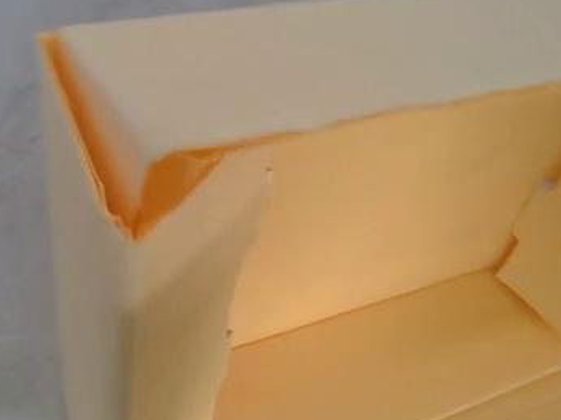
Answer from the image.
camera range to pixel 15,302:
6 inches
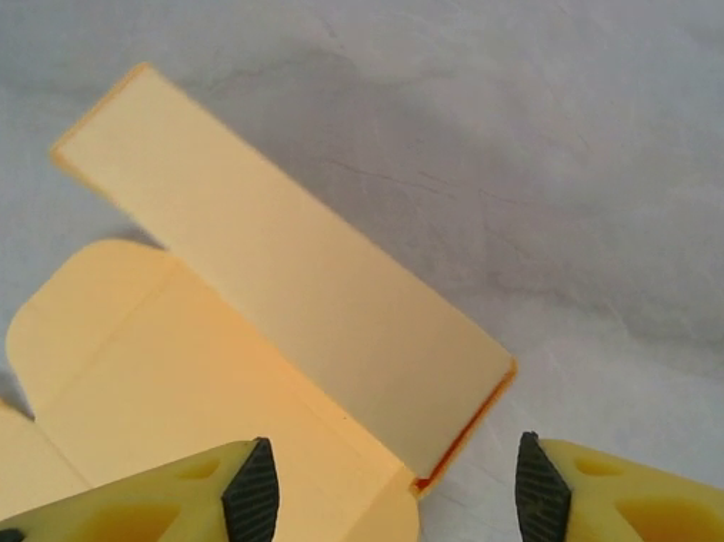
camera range to pixel 180,424:
10 inches
